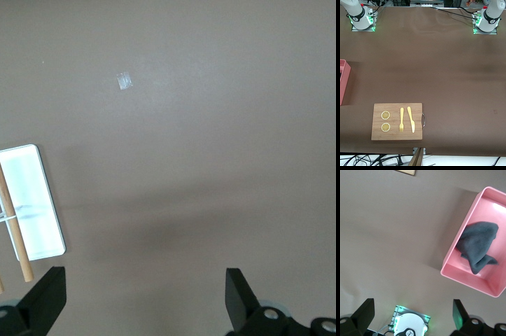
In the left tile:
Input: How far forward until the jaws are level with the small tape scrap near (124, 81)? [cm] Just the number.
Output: 38.2
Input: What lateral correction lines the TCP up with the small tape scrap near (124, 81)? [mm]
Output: left: 68
